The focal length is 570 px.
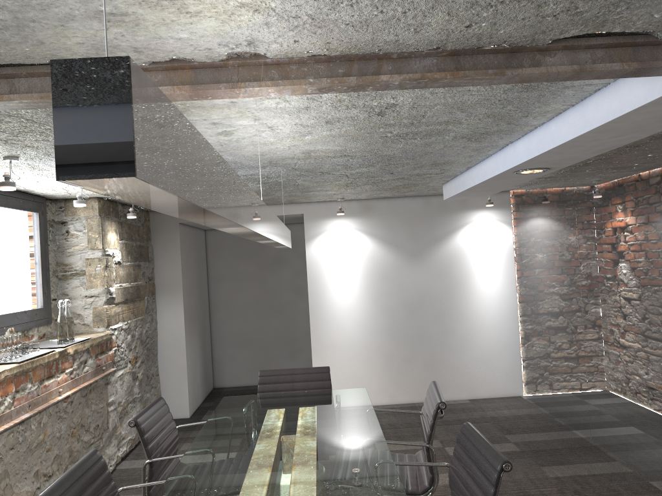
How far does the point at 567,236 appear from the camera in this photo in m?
4.71

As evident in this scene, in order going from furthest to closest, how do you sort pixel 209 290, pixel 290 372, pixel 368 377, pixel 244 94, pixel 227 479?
pixel 209 290 > pixel 368 377 > pixel 290 372 > pixel 227 479 > pixel 244 94

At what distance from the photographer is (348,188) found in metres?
5.02

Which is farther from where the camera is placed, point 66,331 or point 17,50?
point 66,331

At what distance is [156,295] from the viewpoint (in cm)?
591

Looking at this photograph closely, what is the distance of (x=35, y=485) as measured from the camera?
326cm

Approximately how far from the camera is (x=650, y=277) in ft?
11.7

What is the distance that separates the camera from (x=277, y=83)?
1.70 metres

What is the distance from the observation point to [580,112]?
2451mm

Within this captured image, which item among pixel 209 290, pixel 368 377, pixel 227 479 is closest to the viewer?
pixel 227 479

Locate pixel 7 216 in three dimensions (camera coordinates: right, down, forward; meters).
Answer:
(-2.19, -0.22, 3.89)

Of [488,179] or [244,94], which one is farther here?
[488,179]

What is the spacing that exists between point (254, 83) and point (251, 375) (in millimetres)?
6013

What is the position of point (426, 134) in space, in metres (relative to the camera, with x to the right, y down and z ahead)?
(0.49, -0.58, 2.92)

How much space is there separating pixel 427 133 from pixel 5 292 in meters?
2.94

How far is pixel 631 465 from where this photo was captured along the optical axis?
3.92 metres

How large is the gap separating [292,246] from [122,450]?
11.0 feet

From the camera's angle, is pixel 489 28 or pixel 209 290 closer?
pixel 489 28

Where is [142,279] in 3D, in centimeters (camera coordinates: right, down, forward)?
(-181, 30, 552)

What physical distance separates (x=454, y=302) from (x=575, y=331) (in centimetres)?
150

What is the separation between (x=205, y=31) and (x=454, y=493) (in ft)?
6.32

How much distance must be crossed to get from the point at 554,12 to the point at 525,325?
4.74 metres

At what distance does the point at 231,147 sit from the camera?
9.70 ft
